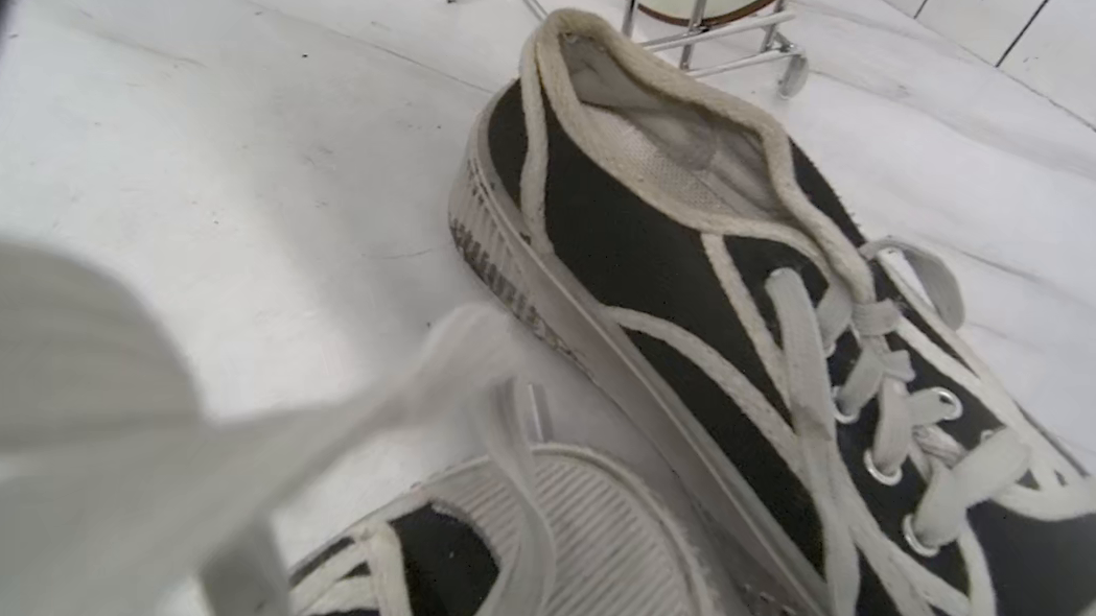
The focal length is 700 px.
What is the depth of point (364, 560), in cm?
14.1
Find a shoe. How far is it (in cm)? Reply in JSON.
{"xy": [908, 524], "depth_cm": 15.5}
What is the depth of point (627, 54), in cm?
20.3
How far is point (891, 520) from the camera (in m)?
0.16
